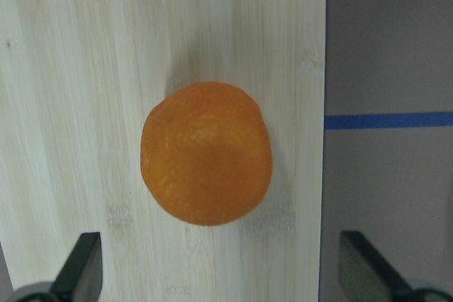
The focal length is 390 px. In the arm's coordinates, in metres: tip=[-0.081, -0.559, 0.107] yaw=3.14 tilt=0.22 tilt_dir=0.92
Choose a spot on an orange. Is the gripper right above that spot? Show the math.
Orange: pixel (207, 153)
Where the gripper would land: (220, 205)
Error right in the picture ≈ -0.006 m
Error up in the picture ≈ 0.026 m
Picture right, in the arm's axes = (cos(yaw), sin(yaw)) = (cos(3.14), sin(3.14)) = (-1.000, 0.002)
Picture up, in the arm's axes = (-sin(yaw), cos(yaw)) = (-0.002, -1.000)
Move = error right × picture right + error up × picture up = -0.006 × (-1.000, 0.002) + 0.026 × (-0.002, -1.000) = (0.006, -0.026) m
New position = tip + move = (-0.081, -0.559) + (0.006, -0.026) = (-0.075, -0.585) m
Distance to move = √(0.006² + (-0.026)²) = 0.027 m
Lined up (within 0.02 m)? 0.027 ≥ 0.02, so no
